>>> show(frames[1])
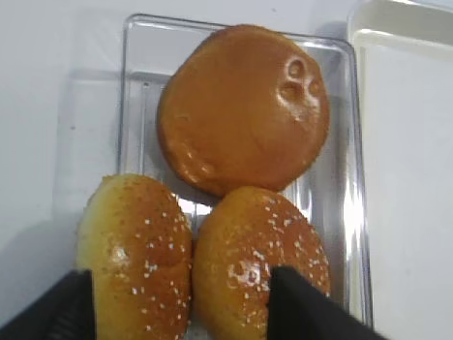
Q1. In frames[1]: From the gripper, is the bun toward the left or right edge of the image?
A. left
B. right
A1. A.

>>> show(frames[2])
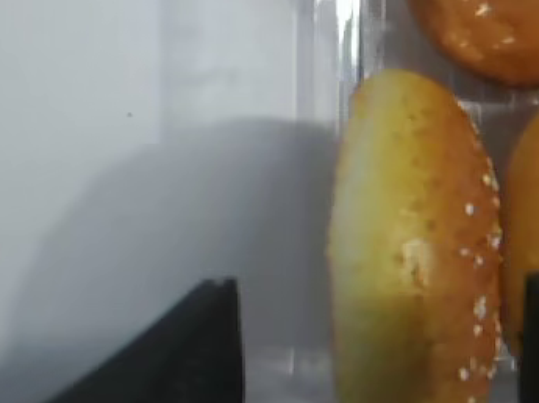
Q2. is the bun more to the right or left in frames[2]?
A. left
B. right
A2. B.

